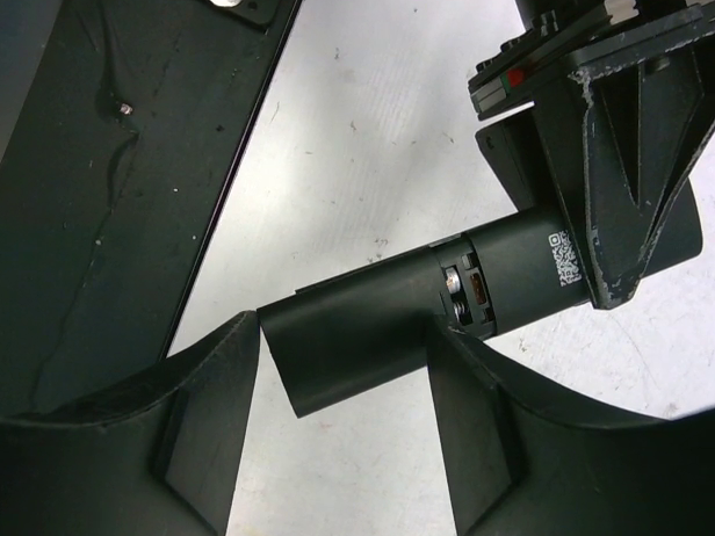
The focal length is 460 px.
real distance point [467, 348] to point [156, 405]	7.0cm.
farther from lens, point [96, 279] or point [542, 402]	Point [96, 279].
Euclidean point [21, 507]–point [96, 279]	29.3cm.
